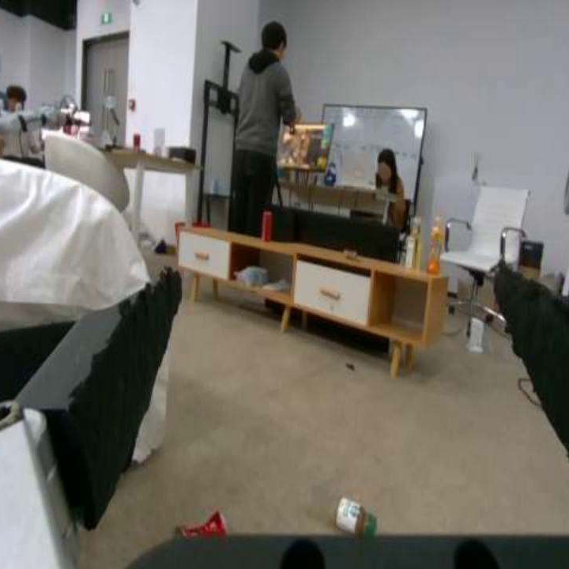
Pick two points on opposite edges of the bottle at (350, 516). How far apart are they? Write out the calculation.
True size: about 9.3 cm
Edges: (336, 511), (376, 525)
Apparent size = sqrt((376 - 336)^2 + (525 - 511)^2) = 42 px
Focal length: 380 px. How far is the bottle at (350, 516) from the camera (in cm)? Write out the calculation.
Distance = focal length * true size / apparent size = 380 * 9.3 / 42 = 84.1 cm
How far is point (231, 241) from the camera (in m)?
2.29
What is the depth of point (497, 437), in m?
1.43
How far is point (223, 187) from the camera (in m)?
4.33
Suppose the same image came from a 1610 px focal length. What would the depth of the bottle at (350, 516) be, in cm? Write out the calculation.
Distance = focal length * true size / apparent size = 1610 * 9.3 / 42 = 356.5 cm
